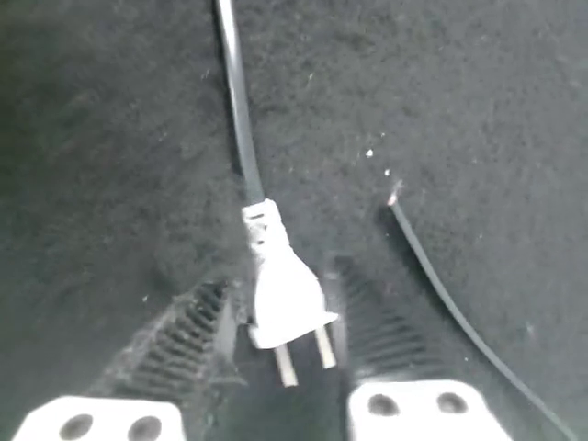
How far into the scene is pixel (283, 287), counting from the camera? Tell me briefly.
Pixel (283, 287) is at a depth of 11.9 cm.
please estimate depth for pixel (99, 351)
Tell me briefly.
The camera depth at pixel (99, 351) is 11.8 cm.
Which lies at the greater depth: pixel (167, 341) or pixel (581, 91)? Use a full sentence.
Of pixel (167, 341) and pixel (581, 91), the one sitting further away is pixel (581, 91).
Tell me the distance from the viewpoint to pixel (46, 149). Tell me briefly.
The camera sees pixel (46, 149) at a depth of 10.7 cm.
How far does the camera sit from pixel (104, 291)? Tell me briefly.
The distance between the lens and pixel (104, 291) is 11.6 cm.
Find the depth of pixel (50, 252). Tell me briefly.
Looking through the camera, pixel (50, 252) is about 11.1 cm away.
